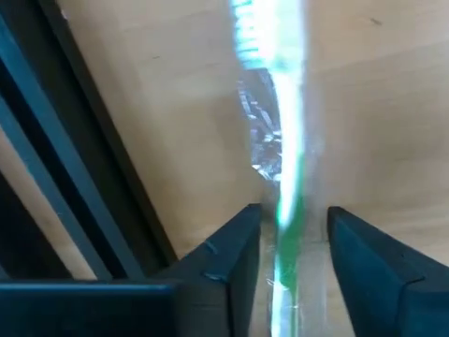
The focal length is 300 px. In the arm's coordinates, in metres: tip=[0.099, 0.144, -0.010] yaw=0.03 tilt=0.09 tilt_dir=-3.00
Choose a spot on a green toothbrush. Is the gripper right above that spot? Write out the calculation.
Green toothbrush: at (289, 186)
Spot straight below the gripper: (295, 223)
Gap right in the picture ≈ -0.002 m
Gap up in the picture ≈ 0.019 m
Picture right, in the arm's axes = (cos(yaw), sin(yaw)) = (cos(0.03), sin(0.03)) = (1.000, 0.030)
Picture up, in the arm's axes = (-sin(yaw), cos(yaw)) = (-0.030, 1.000)
Move = gap right × picture right + gap up × picture up = -0.002 × (1.000, 0.030) + 0.019 × (-0.030, 1.000) = (-0.003, 0.019) m
Target = tip + move = (0.099, 0.144) + (-0.003, 0.019) = (0.096, 0.163) m
Length of the move = √((-0.003)² + 0.019²) = 0.019 m
Lined up (within 0.02 m)? 0.019 < 0.02, so yes
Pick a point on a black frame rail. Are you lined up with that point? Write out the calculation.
Black frame rail: at (69, 140)
Spot straight below the gripper: (295, 223)
Gap right in the picture ≈ -0.062 m
Gap up in the picture ≈ 0.035 m
Picture right, in the arm's axes = (cos(yaw), sin(yaw)) = (cos(0.03), sin(0.03)) = (1.000, 0.030)
Picture up, in the arm's axes = (-sin(yaw), cos(yaw)) = (-0.030, 1.000)
Move = gap right × picture right + gap up × picture up = -0.062 × (1.000, 0.030) + 0.035 × (-0.030, 1.000) = (-0.063, 0.033) m
Target = tip + move = (0.099, 0.144) + (-0.063, 0.033) = (0.036, 0.177) m
Length of the move = √((-0.063)² + 0.033²) = 0.071 m
Lined up (within 0.02 m)? 0.071 ≥ 0.02, so no
